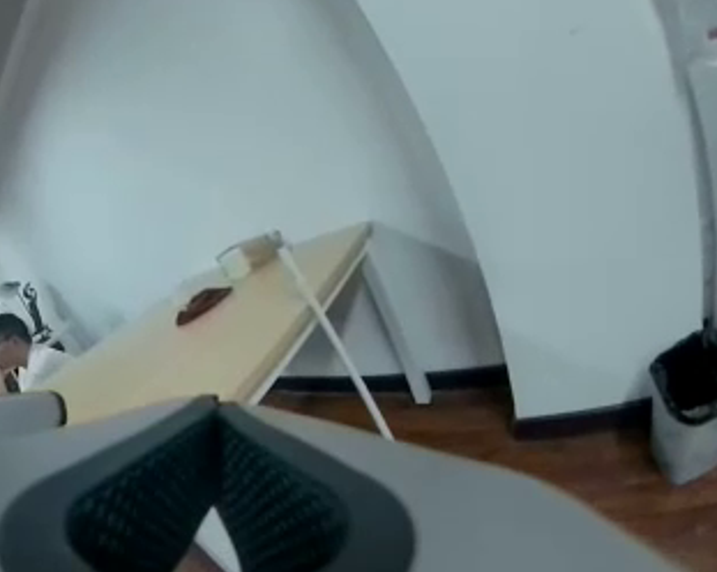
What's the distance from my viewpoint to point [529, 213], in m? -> 0.819 metres
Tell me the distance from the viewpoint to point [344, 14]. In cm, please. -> 87.5 centimetres
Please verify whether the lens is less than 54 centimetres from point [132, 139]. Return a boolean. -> False
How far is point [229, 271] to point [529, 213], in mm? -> 956 millimetres
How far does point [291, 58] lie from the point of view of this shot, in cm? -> 97.9 centimetres
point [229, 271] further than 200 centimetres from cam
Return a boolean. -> False
